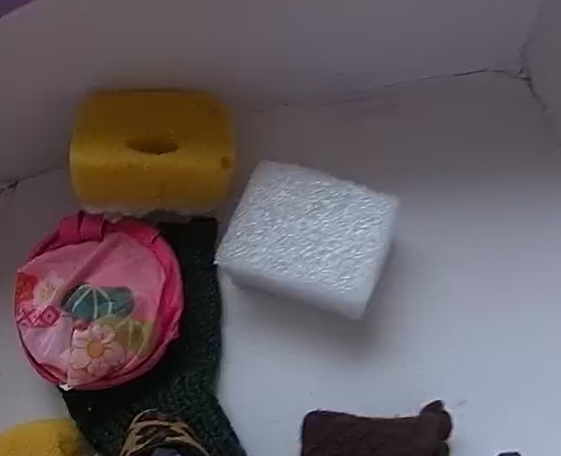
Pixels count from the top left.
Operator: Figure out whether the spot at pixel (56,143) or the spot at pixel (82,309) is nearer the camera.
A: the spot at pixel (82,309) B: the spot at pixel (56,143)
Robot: A: the spot at pixel (82,309)
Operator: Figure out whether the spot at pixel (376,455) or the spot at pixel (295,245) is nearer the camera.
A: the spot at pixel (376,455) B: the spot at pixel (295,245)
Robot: A: the spot at pixel (376,455)
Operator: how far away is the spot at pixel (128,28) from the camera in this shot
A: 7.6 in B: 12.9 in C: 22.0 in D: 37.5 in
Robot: A: 7.6 in
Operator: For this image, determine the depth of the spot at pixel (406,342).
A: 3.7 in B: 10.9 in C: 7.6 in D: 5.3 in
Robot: C: 7.6 in
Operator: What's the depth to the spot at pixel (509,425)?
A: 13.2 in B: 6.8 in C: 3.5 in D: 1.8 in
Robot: B: 6.8 in
